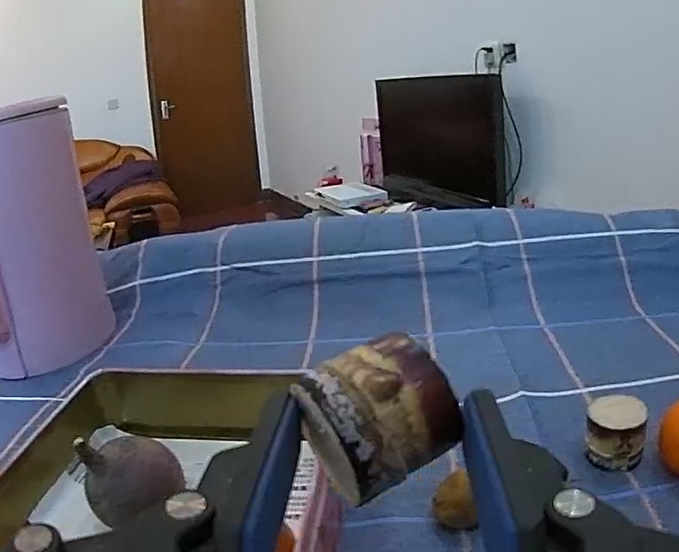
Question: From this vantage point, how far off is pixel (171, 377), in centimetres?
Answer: 27.4 cm.

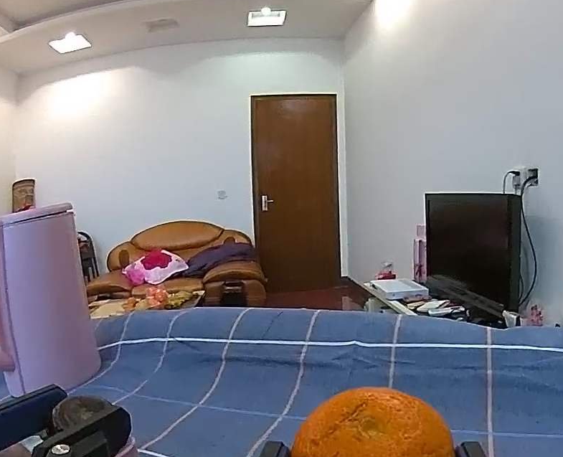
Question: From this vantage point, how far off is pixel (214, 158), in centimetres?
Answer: 435.1 cm.

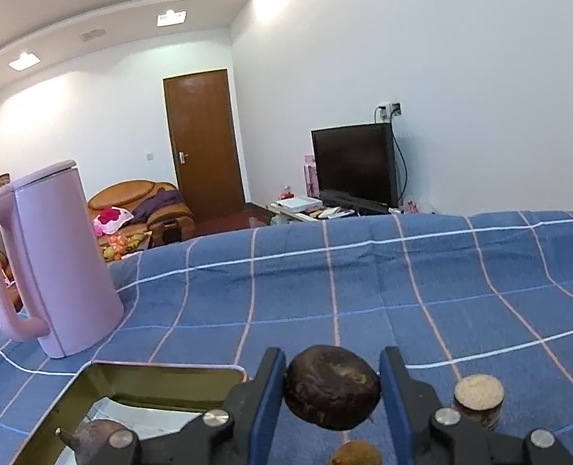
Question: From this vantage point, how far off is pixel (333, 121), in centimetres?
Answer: 213.0 cm.

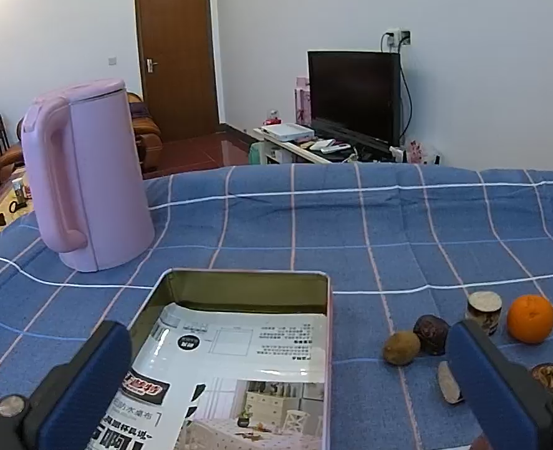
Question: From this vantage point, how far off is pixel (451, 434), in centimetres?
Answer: 20.7 cm.

